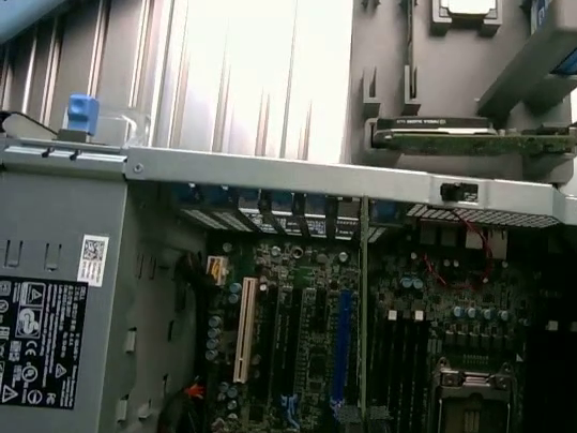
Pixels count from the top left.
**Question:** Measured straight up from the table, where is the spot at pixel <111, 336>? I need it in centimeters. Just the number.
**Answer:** 14.3

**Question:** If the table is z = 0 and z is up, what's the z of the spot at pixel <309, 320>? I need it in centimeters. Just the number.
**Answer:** 0.0

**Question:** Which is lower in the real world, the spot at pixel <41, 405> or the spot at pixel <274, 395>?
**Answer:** spot at pixel <274, 395>

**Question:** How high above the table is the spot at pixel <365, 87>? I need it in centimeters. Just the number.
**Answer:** 2.1

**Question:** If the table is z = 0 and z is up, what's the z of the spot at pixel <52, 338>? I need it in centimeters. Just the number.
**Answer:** 14.6

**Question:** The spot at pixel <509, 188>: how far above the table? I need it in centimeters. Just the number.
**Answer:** 15.8

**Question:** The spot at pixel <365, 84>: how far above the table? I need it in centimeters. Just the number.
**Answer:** 2.0

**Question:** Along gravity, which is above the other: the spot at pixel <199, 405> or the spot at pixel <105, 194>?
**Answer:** spot at pixel <105, 194>

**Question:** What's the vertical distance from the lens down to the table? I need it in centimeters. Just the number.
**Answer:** 36.7

